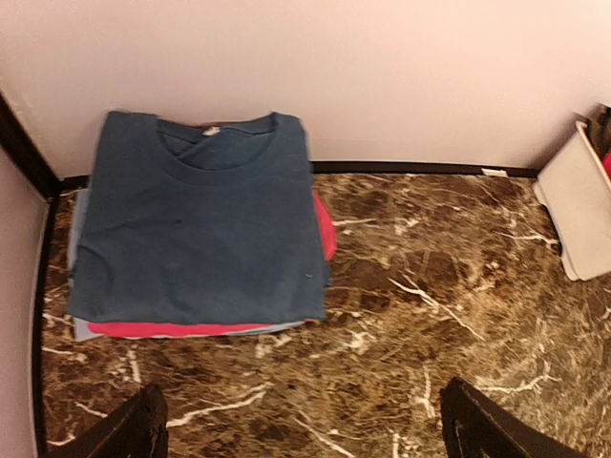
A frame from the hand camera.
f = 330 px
Sideways move to line up with the pink cloth @ <115, 329>, please. Report lengths in mm.
Answer: 180 left
What lateral offset separates the navy garment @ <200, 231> from the gripper's fingertips? Report lengths in mm.
Answer: 98 left
How far past the fingertips, in the pointing direction, is the navy garment? Report lengths in mm. Just the number.
Answer: 220
